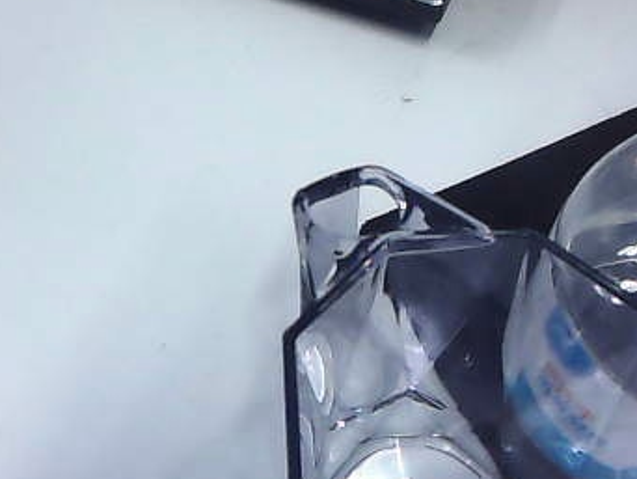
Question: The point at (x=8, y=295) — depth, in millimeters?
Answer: Seen from the camera, the point at (x=8, y=295) lies at a depth of 280 millimeters.

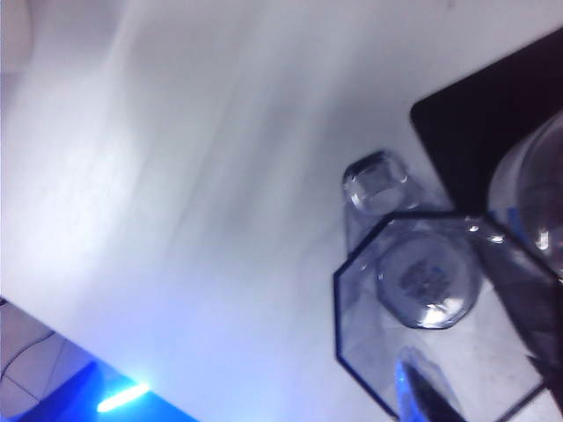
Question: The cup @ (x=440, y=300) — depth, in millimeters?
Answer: Seen from the camera, the cup @ (x=440, y=300) lies at a depth of 236 millimeters.

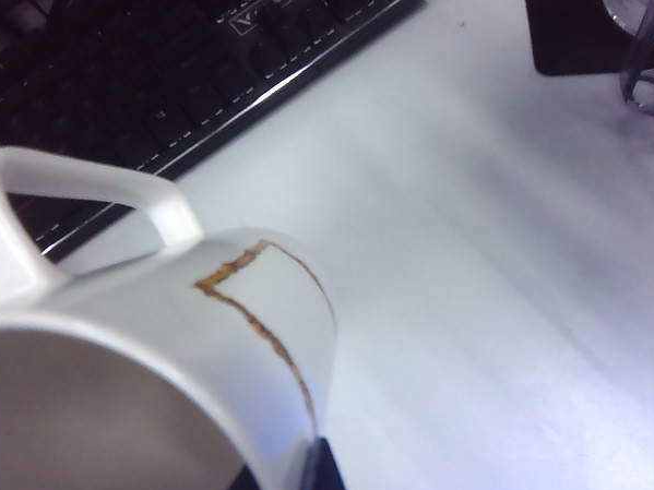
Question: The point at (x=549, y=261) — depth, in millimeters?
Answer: Seen from the camera, the point at (x=549, y=261) lies at a depth of 266 millimeters.

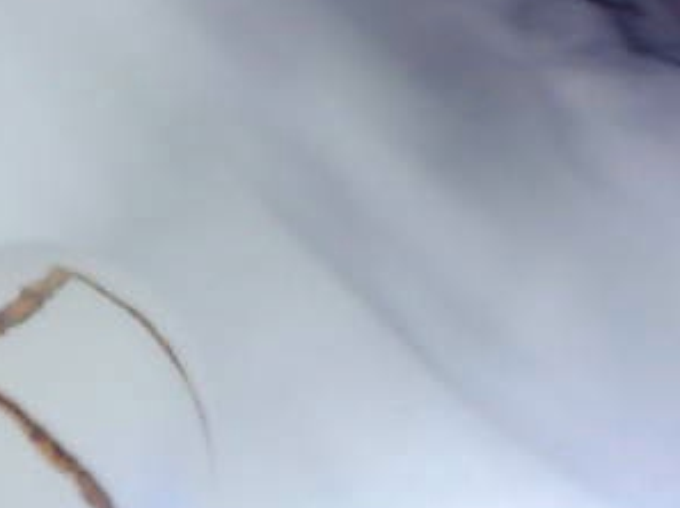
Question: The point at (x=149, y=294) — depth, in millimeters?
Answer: Seen from the camera, the point at (x=149, y=294) lies at a depth of 274 millimeters.

